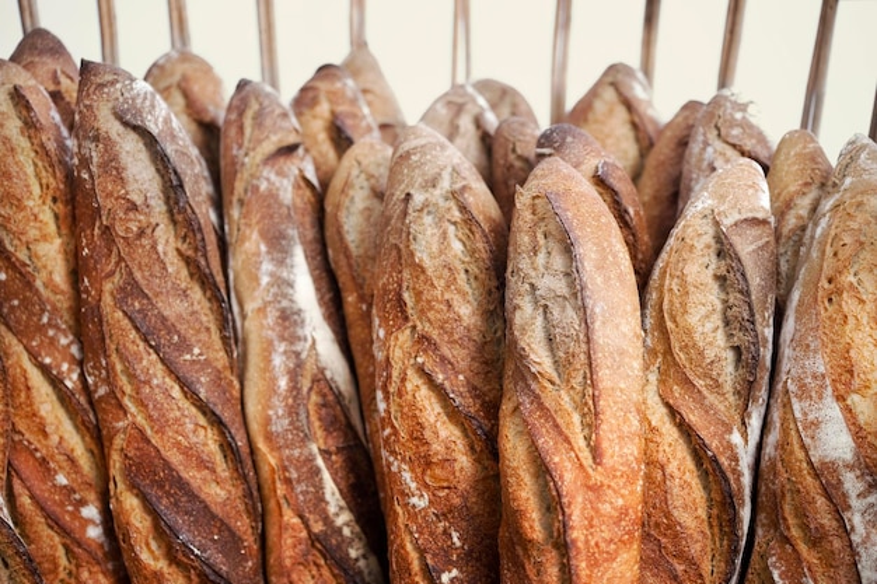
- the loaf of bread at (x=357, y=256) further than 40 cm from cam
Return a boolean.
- true
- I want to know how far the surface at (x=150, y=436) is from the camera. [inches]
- 26.3 in
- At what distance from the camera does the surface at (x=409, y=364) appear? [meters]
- 0.648 m
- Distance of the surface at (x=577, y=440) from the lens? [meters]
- 0.607 m
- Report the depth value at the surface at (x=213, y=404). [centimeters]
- 67.3 cm
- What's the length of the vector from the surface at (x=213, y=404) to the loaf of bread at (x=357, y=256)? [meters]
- 0.120 m
